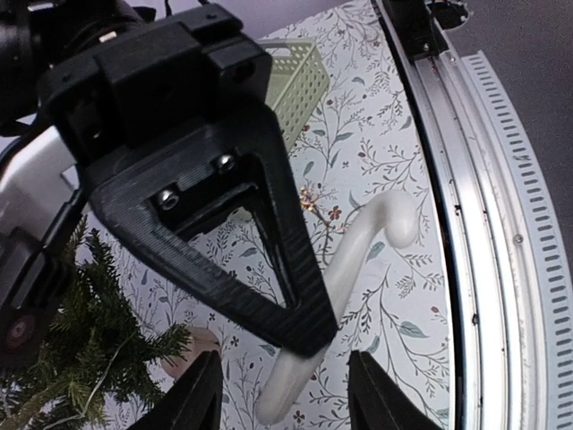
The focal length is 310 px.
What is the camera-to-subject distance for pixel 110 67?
2.47 inches

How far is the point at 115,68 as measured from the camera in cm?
6.3

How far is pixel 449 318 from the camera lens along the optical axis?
271 mm

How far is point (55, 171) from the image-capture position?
0.286 ft

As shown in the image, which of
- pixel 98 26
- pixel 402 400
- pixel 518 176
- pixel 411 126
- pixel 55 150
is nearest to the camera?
pixel 402 400

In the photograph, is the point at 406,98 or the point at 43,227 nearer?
the point at 43,227

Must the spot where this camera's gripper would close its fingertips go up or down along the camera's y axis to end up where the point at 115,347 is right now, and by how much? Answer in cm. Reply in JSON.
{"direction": "down", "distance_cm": 6.2}

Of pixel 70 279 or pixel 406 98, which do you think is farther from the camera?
pixel 406 98

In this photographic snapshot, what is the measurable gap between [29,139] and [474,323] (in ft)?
1.181

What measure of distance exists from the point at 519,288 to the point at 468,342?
7.7 cm

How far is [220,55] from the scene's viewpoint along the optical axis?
77mm

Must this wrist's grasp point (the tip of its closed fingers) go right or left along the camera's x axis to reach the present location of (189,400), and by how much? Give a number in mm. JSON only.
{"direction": "left", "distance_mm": 23}

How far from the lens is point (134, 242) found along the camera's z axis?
7.7 centimetres

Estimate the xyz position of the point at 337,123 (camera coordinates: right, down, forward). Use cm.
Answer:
(7.9, -12.9, 43.1)

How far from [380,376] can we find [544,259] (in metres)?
0.291

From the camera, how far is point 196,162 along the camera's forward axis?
0.288 ft

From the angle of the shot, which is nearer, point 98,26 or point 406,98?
point 98,26

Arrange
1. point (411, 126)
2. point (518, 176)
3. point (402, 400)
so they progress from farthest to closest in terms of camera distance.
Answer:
point (411, 126)
point (518, 176)
point (402, 400)

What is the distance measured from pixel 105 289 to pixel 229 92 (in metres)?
0.220

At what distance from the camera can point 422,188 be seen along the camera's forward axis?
0.334 metres

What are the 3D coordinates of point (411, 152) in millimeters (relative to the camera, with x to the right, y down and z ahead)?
(161, -73, 357)

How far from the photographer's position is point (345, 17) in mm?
521

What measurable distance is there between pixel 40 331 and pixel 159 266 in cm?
6.6

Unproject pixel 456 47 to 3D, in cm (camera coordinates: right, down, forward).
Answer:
(26.5, -25.2, 37.2)

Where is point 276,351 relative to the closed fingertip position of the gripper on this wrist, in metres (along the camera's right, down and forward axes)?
(-0.010, 0.121, 0.255)

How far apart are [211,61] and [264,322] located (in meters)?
0.076

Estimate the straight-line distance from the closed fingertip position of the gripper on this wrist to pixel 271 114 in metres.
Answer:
0.084
